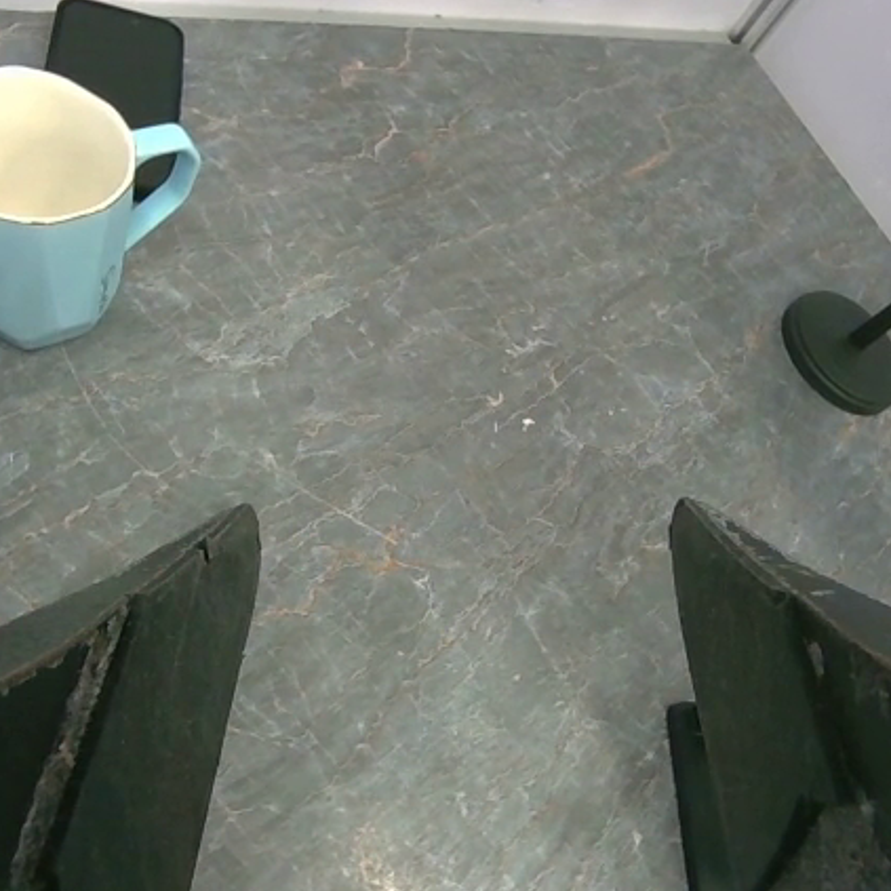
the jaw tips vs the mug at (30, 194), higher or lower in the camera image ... lower
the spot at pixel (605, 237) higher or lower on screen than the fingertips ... higher
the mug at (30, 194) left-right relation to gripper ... left
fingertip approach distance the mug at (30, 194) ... 10 inches
